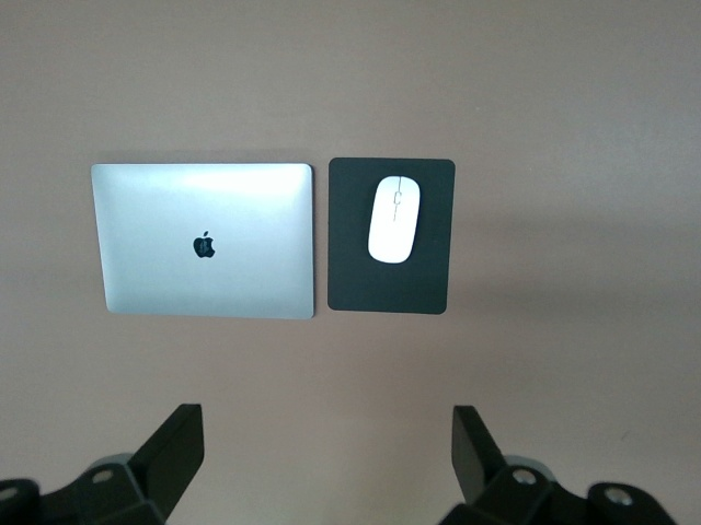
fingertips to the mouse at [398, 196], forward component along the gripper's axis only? Around 39.0 cm to go.
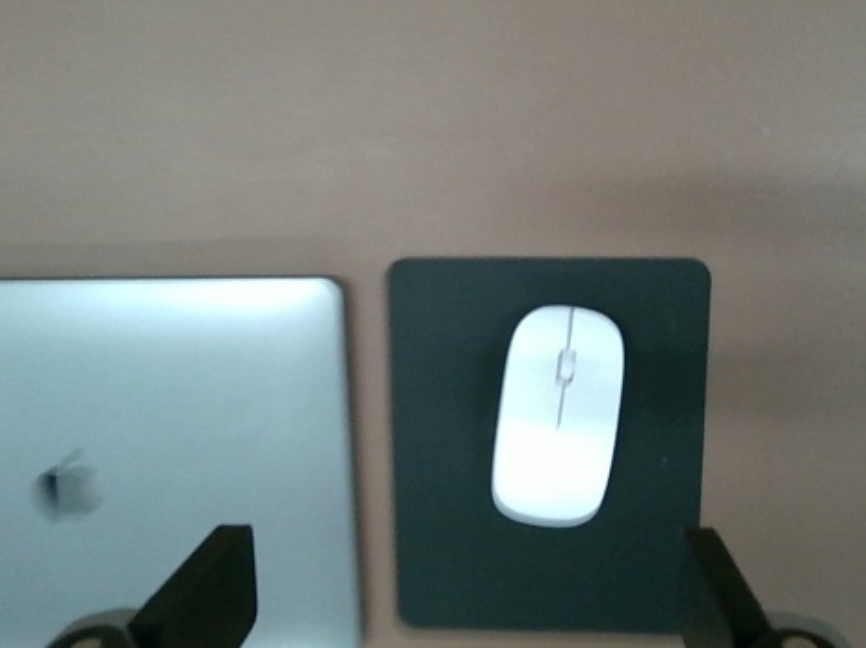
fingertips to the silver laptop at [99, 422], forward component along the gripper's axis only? Around 20.5 cm to go.
